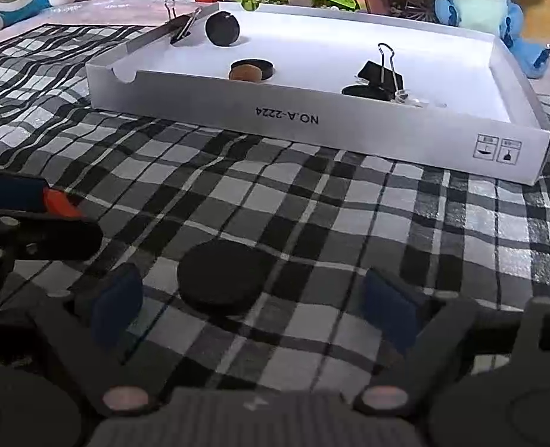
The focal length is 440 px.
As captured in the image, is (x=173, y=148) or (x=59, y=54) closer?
(x=173, y=148)

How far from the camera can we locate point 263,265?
0.180m

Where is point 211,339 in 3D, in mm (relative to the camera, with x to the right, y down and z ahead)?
(-22, 42, 153)

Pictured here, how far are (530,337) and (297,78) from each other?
29.4 centimetres

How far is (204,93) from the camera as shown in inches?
10.11

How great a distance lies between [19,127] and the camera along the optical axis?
0.270 m

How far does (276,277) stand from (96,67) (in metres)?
0.198

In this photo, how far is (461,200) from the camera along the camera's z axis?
0.214 meters

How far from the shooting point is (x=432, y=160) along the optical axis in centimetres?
23.7

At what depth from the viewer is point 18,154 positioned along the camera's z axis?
0.245m

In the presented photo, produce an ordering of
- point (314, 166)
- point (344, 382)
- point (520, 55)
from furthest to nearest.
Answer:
point (520, 55)
point (314, 166)
point (344, 382)

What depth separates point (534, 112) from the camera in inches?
9.53

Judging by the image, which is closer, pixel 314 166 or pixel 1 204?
pixel 1 204

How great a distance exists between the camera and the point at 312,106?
0.241 m

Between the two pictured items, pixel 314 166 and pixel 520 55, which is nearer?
pixel 314 166

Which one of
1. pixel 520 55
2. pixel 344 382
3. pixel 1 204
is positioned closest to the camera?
pixel 344 382

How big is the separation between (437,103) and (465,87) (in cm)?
5.3

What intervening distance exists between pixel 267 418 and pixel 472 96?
332 millimetres

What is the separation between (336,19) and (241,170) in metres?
0.266

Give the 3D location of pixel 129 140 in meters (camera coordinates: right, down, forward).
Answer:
(-0.088, -0.049, 0.256)

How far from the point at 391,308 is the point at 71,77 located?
12.82 inches

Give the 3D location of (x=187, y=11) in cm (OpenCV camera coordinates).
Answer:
(-11.5, -27.7, 52.9)

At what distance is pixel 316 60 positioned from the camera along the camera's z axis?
0.366m
